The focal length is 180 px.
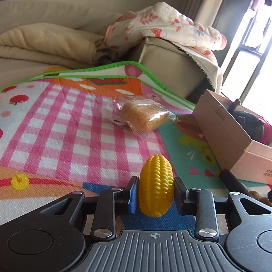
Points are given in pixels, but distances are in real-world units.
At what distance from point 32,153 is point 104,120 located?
121mm

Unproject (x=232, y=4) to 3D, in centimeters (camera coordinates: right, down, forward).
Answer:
(54.9, -80.1, 72.8)

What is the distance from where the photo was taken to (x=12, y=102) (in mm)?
205

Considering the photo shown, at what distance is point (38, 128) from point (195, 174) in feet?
0.67

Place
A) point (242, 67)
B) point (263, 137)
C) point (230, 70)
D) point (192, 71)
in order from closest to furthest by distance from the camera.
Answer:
point (263, 137) < point (192, 71) < point (242, 67) < point (230, 70)

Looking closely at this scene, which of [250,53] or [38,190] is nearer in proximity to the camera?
[38,190]

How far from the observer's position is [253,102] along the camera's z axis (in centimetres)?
228.6

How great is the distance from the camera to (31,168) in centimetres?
14.3

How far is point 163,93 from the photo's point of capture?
1.403ft

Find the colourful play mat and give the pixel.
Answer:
(59, 115)

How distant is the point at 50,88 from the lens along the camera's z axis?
0.27m

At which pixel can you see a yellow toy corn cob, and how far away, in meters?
[156, 184], 0.129 meters

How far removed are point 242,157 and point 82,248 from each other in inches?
8.82

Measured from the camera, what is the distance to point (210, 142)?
28.6 centimetres

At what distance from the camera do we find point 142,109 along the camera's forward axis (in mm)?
236

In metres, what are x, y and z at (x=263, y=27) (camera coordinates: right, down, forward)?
(1.928, -1.732, 1.831)

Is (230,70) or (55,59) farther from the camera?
(230,70)

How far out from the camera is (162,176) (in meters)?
0.13

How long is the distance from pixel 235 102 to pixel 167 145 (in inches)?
9.23
